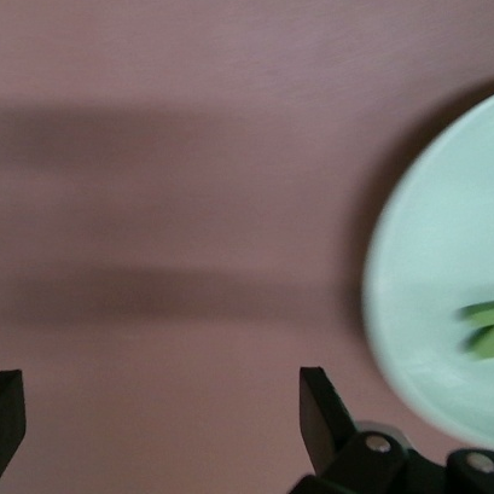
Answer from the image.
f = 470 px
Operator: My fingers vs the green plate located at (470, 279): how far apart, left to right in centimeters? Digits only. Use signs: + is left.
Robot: -15.8
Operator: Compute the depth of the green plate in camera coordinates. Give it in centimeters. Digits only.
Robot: 24.4
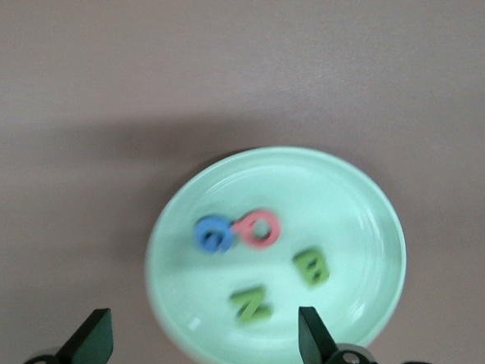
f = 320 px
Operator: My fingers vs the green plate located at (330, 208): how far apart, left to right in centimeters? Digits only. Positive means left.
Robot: -9.4
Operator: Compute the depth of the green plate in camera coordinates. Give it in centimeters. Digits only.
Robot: 25.0
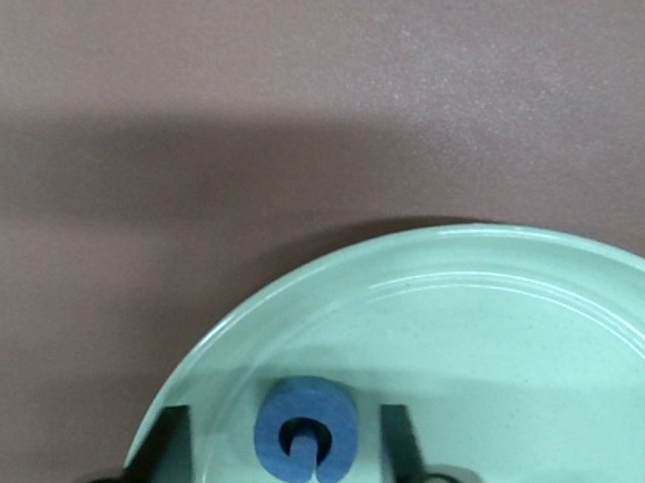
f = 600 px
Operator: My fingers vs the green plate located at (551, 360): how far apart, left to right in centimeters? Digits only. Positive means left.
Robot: -7.8
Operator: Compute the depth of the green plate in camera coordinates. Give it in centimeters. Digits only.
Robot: 17.5
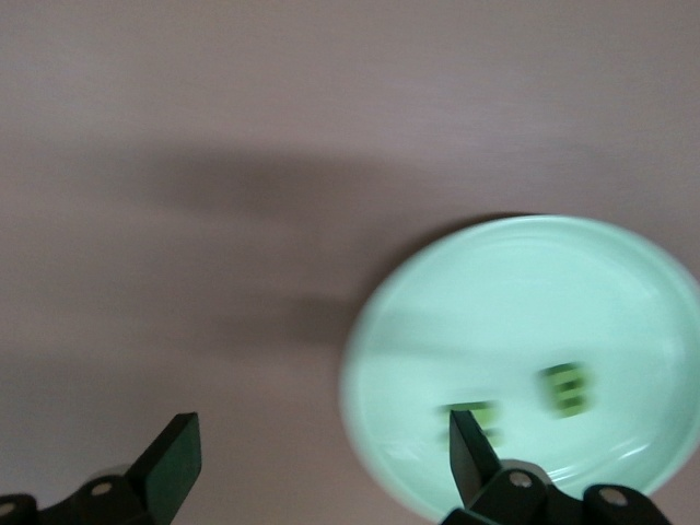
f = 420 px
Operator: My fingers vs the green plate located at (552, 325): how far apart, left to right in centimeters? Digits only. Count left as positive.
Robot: -12.8
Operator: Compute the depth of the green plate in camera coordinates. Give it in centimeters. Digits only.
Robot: 24.5
